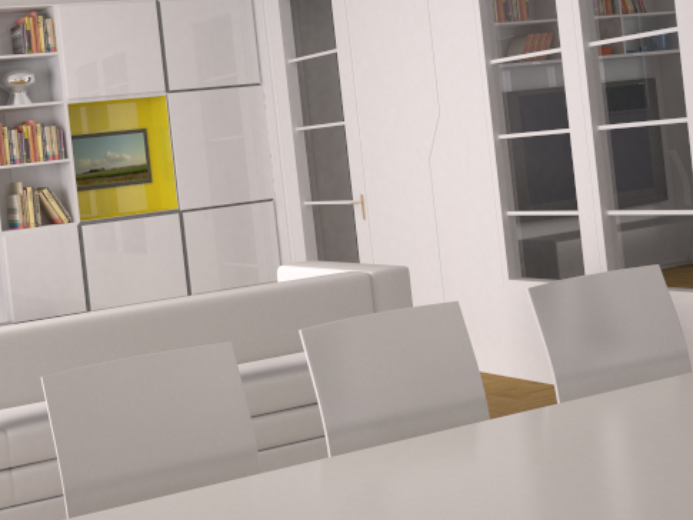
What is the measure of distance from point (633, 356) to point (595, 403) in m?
0.69

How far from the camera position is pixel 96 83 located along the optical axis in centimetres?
834

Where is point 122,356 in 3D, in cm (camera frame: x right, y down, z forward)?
(-79, 34, 446)

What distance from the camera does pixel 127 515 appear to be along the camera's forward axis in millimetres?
2390

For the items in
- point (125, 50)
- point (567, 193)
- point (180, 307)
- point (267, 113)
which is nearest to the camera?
point (180, 307)

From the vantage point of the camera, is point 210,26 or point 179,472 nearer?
point 179,472

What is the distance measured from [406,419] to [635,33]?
130 inches

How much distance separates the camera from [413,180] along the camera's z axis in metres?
7.56

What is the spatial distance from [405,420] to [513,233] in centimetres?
380

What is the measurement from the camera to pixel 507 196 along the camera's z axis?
6903 mm

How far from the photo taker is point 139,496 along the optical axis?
2.86 m

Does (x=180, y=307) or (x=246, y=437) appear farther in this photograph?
(x=180, y=307)

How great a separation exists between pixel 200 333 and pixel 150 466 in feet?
5.75

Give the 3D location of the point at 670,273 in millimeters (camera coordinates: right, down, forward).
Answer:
(1472, 54, 5989)

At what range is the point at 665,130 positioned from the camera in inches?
232

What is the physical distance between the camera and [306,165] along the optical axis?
8768 millimetres

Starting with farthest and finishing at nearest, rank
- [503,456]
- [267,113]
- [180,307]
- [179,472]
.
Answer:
[267,113], [180,307], [179,472], [503,456]

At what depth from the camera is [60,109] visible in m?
8.33

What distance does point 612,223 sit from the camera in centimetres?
626

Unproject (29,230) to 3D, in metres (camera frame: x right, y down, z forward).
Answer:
(-2.07, -0.19, 8.15)

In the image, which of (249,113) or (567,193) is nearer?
(567,193)

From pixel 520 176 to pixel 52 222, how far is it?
11.0 ft

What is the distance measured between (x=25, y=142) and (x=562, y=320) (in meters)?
5.45
